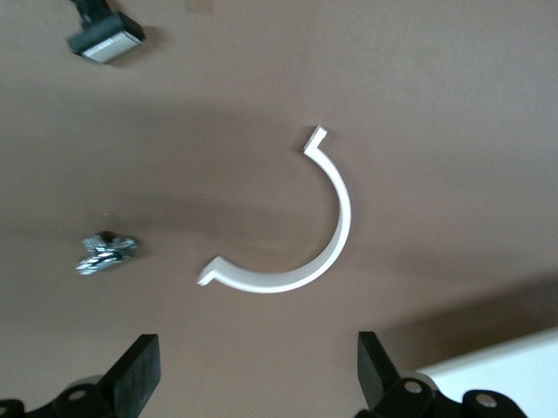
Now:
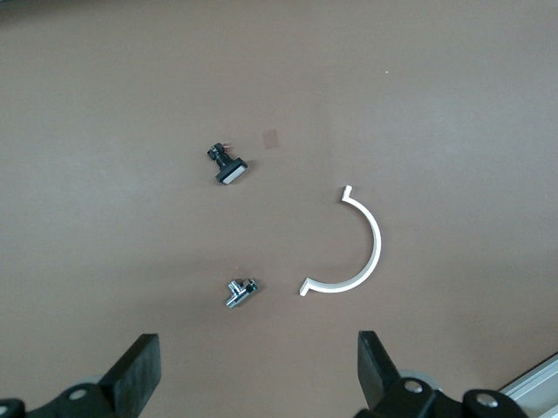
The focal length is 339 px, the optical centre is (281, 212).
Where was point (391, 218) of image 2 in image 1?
[376, 199]
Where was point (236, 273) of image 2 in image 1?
[104, 222]
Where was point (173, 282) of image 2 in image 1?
out of view
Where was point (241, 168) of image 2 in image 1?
[127, 38]
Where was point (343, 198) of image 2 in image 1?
[307, 149]
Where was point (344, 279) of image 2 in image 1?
[275, 271]
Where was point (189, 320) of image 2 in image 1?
[20, 275]
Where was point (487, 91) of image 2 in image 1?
out of view
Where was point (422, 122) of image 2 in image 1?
[491, 43]
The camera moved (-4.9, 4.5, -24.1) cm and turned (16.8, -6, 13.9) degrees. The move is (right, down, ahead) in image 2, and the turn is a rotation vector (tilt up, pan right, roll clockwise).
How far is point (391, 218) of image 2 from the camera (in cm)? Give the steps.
In image 1: (376, 199)
Lens distortion: small
Corrected for the turn = (376, 199) rotated by (-16.8, 6, -13.9) degrees = (424, 272)
Parallax in y = 272 - 218 = 54 px
Pixels from centre = 272 - 212 = 60 px
Depth = (focal length × move down - pixels from centre × move ahead) / parallax = (339 × 4.5 - 60 × (-24.1)) / 54 = (1525.5 - (-1446)) / 54 = 2971.5 / 54 = 55.0 cm
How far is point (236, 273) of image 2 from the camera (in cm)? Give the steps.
In image 1: (104, 222)
Lens distortion: small
Corrected for the turn = (104, 222) rotated by (-16.8, 6, -13.9) degrees = (156, 362)
Parallax in y = 362 - 273 = 89 px
Pixels from centre = 362 - 212 = 150 px
Depth = (focal length × move down - pixels from centre × move ahead) / parallax = (339 × 4.5 - 150 × (-24.1)) / 89 = (1525.5 - (-3615)) / 89 = 5140.5 / 89 = 57.8 cm
